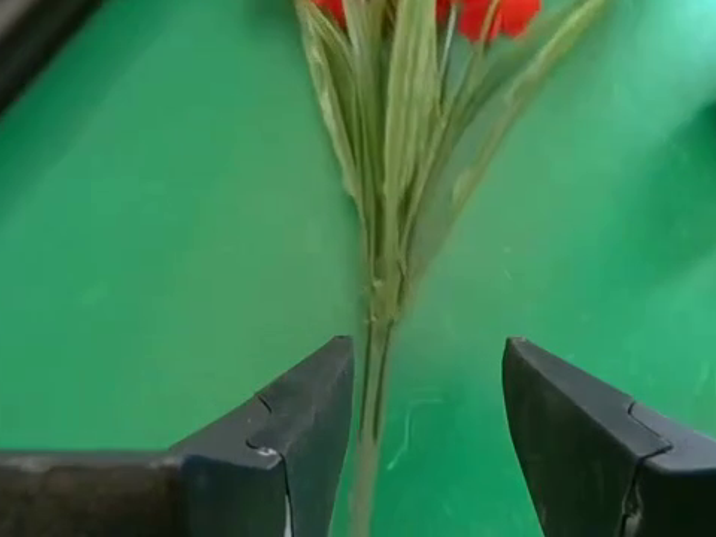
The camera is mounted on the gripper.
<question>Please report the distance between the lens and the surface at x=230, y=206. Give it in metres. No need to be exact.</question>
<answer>I'd estimate 0.15 m.</answer>
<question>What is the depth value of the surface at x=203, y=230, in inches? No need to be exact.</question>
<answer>6 in or so.</answer>
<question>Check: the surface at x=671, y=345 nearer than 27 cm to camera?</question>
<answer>Yes.</answer>
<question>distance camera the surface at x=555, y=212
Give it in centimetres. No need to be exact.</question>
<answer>15 cm.</answer>
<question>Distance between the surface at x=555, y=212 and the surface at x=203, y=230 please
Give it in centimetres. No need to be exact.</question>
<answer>About 11 cm.</answer>
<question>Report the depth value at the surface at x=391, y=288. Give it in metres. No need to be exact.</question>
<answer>About 0.14 m from the camera.</answer>
